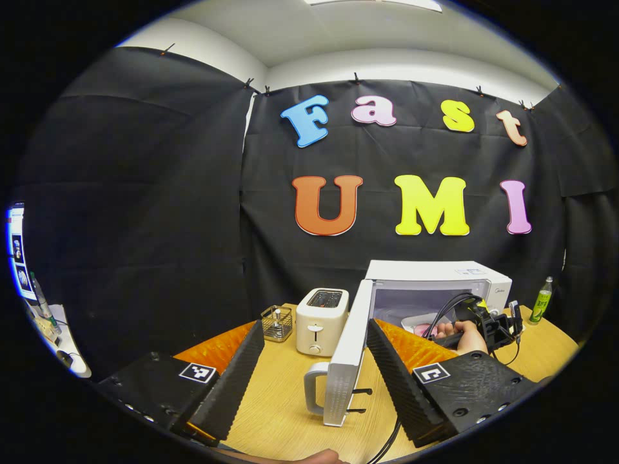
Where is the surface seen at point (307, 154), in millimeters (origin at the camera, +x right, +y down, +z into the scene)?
(-12, -424, 930)

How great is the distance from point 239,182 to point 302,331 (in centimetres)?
81.0

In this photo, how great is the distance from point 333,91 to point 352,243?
0.963 metres

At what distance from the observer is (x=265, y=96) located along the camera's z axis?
39.52 inches

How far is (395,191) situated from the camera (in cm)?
82.2

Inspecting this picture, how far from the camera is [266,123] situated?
976 mm

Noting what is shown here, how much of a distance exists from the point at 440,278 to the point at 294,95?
1.242m

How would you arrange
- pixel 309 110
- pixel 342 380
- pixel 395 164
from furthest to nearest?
pixel 309 110 > pixel 395 164 > pixel 342 380

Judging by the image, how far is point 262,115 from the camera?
38.84 inches

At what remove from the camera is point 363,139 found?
0.866m

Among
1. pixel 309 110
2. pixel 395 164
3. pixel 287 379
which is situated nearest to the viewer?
pixel 287 379

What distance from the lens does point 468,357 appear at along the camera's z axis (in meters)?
0.059

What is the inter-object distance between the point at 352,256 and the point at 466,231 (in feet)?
1.734

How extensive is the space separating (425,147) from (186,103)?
1149mm

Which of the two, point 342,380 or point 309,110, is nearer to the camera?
point 342,380

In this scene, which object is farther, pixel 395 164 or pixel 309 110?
pixel 309 110

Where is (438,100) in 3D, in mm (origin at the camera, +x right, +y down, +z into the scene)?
(669, -810, 719)

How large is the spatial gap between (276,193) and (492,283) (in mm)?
911

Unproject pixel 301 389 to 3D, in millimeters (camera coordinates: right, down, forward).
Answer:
(-25, 380, 318)

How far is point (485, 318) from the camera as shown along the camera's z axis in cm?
21.7

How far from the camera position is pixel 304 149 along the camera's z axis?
36.85 inches

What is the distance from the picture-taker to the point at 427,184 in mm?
777

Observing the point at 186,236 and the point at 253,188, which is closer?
the point at 186,236
